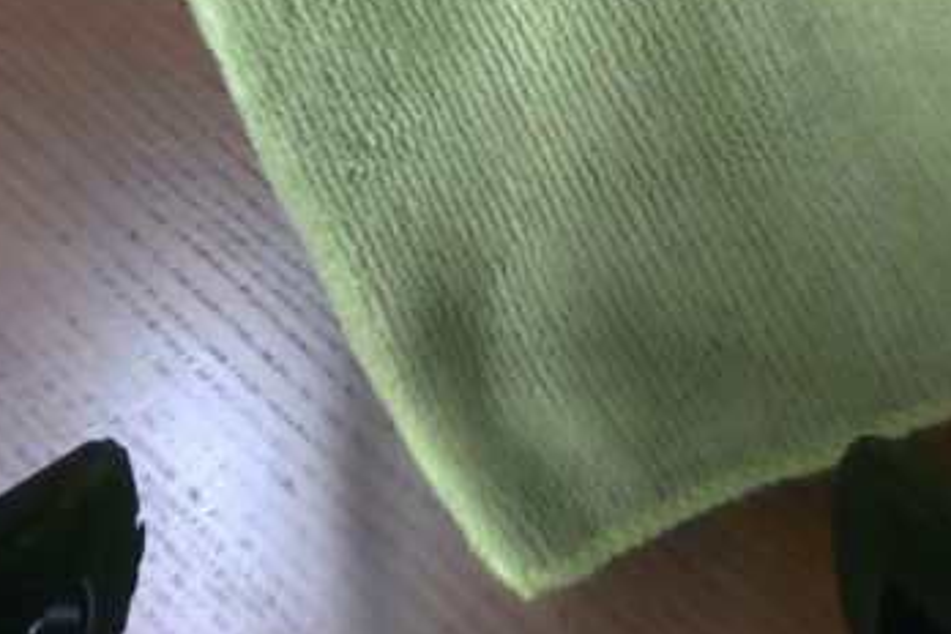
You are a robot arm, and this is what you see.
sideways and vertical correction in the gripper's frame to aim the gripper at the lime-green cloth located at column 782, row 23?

Go 5 cm to the right and 4 cm up.

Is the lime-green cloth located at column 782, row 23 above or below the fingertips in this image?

In the image, the lime-green cloth located at column 782, row 23 is above the fingertips.

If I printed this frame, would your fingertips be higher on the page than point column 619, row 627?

Yes.

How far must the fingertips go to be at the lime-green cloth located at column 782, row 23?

My estimate: 9 cm.

